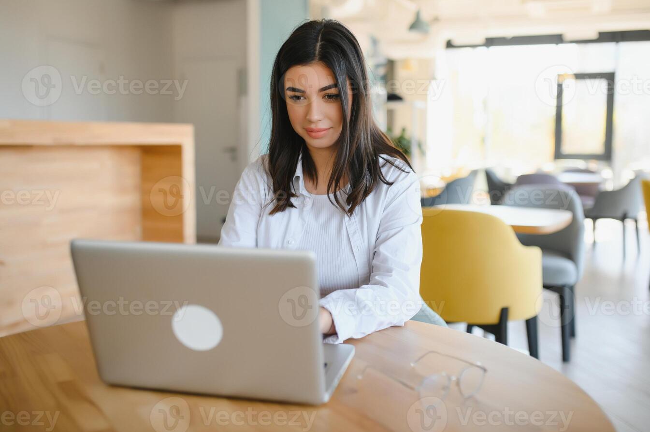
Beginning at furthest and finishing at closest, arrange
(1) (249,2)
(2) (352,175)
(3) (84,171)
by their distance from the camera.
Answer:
(1) (249,2), (3) (84,171), (2) (352,175)

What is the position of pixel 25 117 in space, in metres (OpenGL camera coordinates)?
(-2.88, 0.95, -5.56)

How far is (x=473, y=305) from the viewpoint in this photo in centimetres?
256

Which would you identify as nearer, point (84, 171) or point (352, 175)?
point (352, 175)

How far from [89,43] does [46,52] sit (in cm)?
64

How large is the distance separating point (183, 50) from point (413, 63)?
4498 millimetres

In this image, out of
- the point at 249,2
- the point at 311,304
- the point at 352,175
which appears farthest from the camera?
the point at 249,2

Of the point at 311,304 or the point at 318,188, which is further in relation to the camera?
the point at 318,188

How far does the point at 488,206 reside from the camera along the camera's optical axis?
3.70 m

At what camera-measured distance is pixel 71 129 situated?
10.2ft

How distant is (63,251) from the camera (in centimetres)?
355

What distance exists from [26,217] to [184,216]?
3.46ft

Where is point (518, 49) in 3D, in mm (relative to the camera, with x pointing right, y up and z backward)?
(3113, 2685, -9187)

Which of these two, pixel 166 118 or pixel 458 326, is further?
pixel 166 118

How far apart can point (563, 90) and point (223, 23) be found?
17.6 feet

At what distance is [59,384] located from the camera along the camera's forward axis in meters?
1.02

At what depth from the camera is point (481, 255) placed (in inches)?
99.7

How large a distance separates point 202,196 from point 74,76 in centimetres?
203

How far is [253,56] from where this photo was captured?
17.5ft

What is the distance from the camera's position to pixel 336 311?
3.84 ft

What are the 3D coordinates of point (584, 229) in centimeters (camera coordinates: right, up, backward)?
(153, -8, -337)

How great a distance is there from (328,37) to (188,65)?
6.02 meters

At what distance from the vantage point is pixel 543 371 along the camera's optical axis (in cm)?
103
